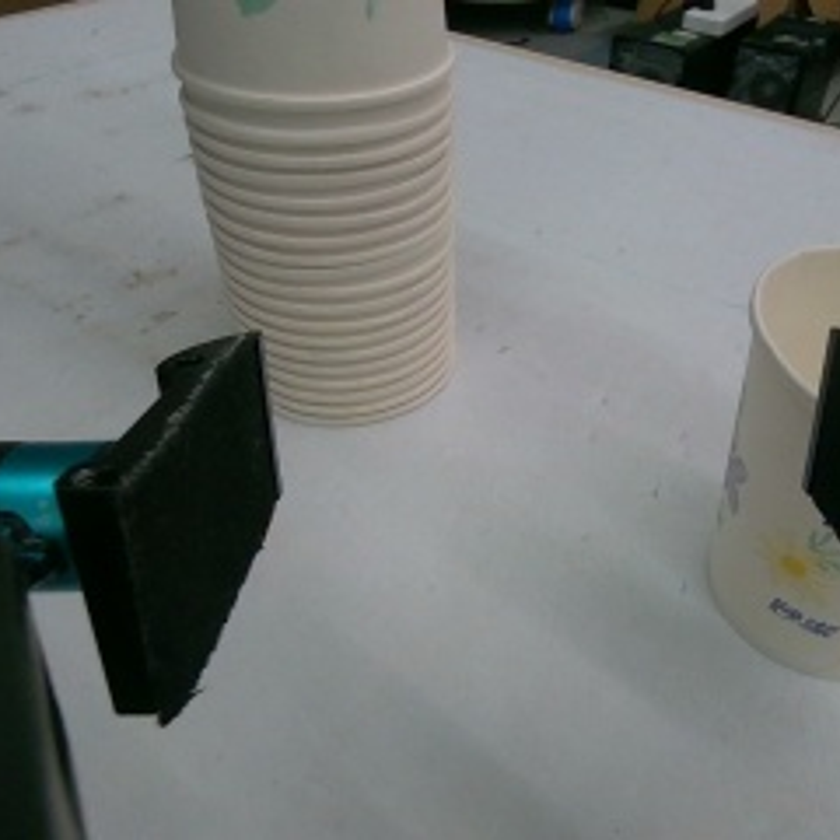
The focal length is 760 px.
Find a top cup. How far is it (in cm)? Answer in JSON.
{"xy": [330, 50], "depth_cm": 17.0}
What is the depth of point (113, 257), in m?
0.31
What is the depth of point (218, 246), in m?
0.22
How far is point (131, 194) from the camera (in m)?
0.35
